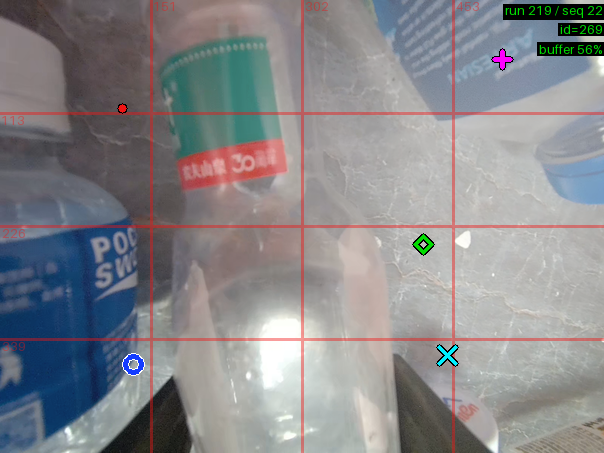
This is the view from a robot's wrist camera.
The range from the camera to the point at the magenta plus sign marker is 6.9 centimetres.
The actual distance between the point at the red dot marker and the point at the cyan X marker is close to 19.0 centimetres.
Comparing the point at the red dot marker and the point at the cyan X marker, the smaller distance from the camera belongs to the point at the red dot marker.
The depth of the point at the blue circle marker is 11.0 centimetres.
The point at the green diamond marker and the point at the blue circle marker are 14.4 centimetres apart.
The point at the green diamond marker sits 12.8 centimetres from the camera.
